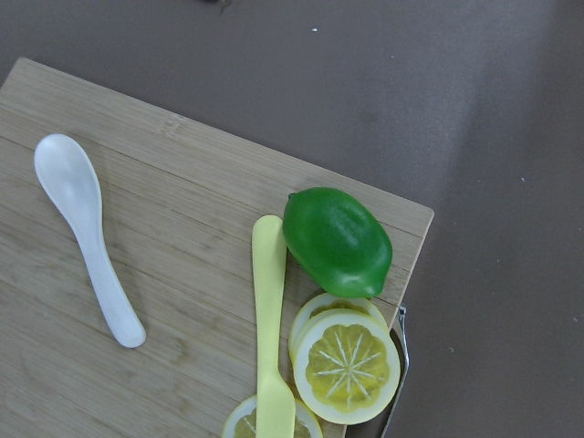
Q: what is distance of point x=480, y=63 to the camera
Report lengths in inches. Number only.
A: 11.8
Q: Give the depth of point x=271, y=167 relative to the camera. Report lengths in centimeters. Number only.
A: 28.5
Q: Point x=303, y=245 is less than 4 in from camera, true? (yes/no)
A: no
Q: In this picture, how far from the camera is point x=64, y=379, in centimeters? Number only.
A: 26.9
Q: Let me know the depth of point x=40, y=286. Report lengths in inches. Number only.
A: 11.2
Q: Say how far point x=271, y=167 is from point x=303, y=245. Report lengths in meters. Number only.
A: 0.076
